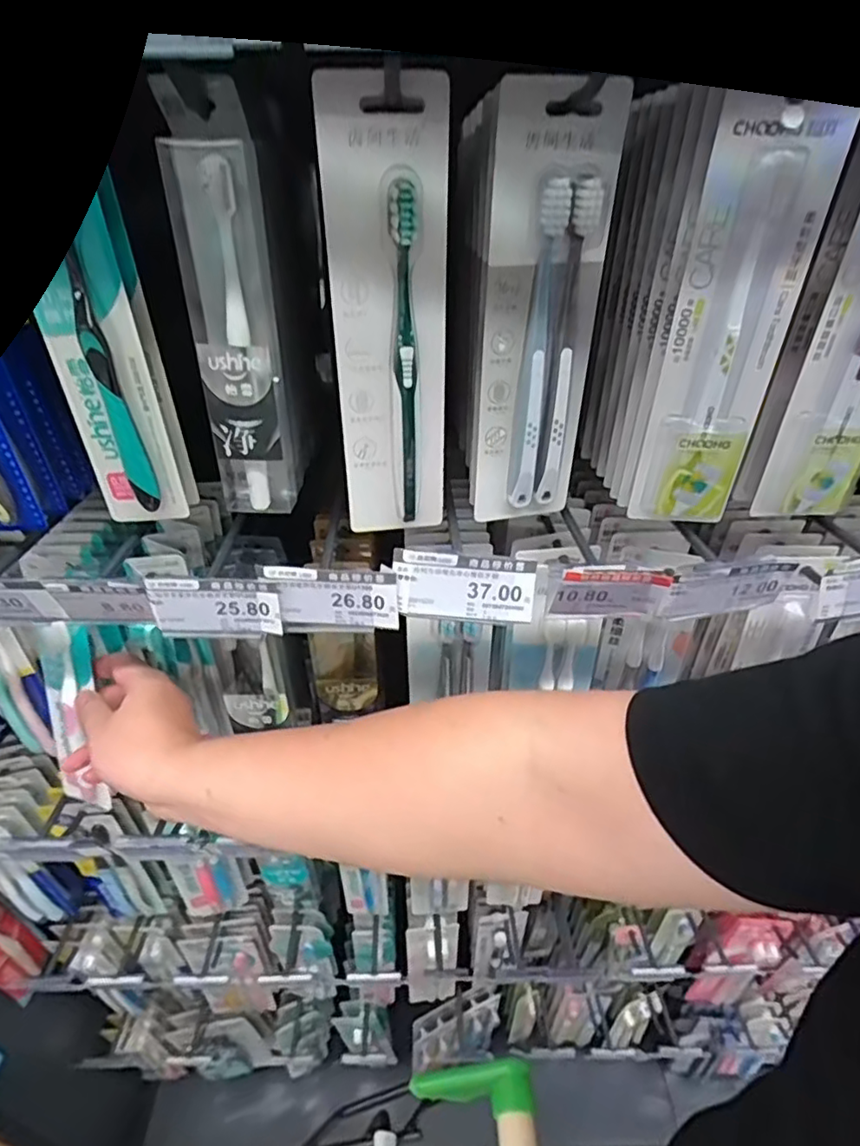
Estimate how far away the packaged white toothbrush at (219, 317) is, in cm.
33.7
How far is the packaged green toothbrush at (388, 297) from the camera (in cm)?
34.3
